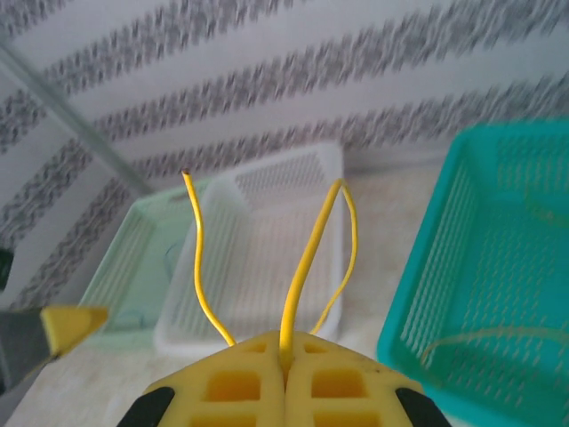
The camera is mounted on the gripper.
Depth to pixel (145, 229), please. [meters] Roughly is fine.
Roughly 0.81 m from the viewpoint.
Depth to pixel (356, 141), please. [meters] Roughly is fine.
Roughly 0.64 m from the viewpoint.
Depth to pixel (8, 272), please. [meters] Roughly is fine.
Roughly 0.33 m from the viewpoint.
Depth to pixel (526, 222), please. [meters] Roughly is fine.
Roughly 0.45 m from the viewpoint.
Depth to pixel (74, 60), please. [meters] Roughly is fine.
Roughly 0.69 m from the viewpoint.
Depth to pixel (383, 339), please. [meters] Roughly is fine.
Roughly 0.33 m from the viewpoint.
